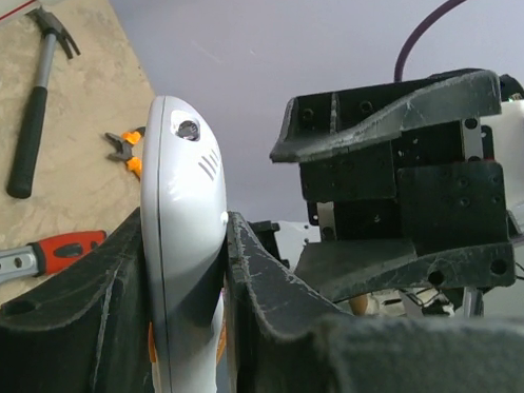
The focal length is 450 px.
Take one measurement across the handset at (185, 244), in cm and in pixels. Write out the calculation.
Physical size ≈ 2.0 cm
Edge pixels: (143, 244), (224, 244)
Size in the image = 224 - 143 = 81 px
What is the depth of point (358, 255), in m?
0.217
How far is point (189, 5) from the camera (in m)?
0.763
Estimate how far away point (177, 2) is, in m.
0.765
